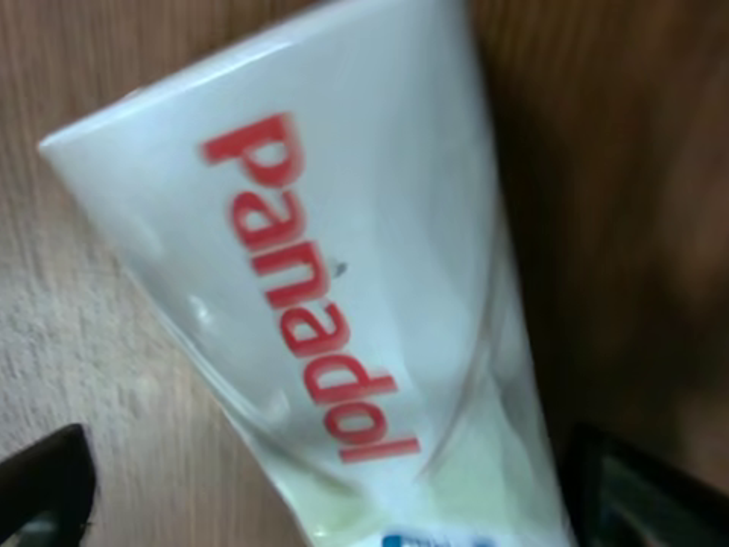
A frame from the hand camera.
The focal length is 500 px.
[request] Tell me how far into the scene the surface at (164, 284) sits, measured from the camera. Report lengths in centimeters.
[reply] Somewhere near 6.5 cm.
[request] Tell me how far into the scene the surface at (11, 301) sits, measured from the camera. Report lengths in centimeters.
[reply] Somewhere near 10.6 cm.
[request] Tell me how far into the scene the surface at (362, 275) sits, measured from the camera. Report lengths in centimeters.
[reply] Somewhere near 5.9 cm.
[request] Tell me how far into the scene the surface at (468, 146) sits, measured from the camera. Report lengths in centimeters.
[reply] Somewhere near 5.8 cm.
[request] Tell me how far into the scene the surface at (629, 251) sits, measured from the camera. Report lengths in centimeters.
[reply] Somewhere near 8.9 cm.
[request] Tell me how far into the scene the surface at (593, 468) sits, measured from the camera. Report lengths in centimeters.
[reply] Somewhere near 8.7 cm.
